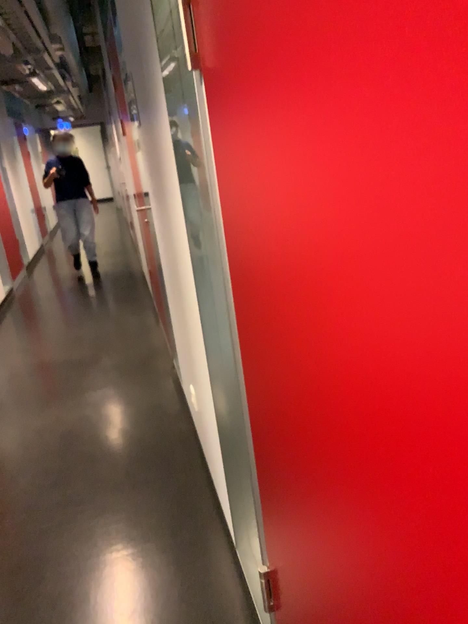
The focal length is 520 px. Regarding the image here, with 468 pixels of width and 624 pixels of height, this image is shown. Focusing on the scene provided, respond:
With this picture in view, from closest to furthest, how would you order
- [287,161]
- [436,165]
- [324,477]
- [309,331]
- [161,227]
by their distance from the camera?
[436,165]
[287,161]
[309,331]
[324,477]
[161,227]

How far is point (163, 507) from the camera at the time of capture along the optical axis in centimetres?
214

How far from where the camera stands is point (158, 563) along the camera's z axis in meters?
1.86

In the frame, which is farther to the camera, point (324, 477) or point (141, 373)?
point (141, 373)

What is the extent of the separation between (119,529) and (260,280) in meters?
1.68

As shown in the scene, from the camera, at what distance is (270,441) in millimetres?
890

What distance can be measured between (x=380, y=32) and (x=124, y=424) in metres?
2.72

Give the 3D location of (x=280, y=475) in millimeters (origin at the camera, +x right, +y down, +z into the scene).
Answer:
(78, 281, 866)

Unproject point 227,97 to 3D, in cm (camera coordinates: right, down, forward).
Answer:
(-1, -29, 73)

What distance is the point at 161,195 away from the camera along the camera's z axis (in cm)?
168

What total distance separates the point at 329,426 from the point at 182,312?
5.23 feet

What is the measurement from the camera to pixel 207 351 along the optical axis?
63.3 inches

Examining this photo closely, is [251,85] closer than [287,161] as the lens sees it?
No

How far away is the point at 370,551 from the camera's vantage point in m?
0.52

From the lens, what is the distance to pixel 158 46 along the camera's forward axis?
1316mm

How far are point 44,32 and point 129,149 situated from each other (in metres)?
0.92

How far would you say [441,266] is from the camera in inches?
12.0

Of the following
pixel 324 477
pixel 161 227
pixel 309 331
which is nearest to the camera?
pixel 309 331

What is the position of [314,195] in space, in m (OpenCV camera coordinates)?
(0.08, -0.10, 0.48)

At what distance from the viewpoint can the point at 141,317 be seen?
15.6 ft

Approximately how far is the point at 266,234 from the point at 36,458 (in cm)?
238

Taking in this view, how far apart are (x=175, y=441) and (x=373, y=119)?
7.88 ft
